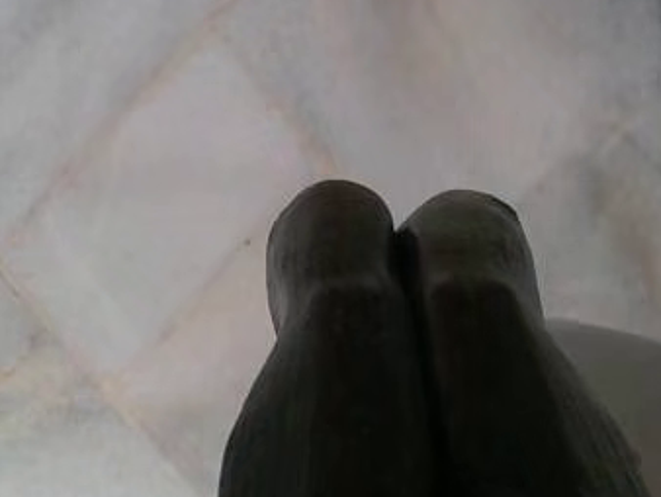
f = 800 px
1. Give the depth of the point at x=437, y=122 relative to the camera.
63.6 cm or so.
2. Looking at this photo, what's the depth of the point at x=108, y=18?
Estimated at 63.9 cm.
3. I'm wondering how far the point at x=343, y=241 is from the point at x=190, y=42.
They're about 58.9 cm apart.
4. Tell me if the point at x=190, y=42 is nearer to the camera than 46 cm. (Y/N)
N.
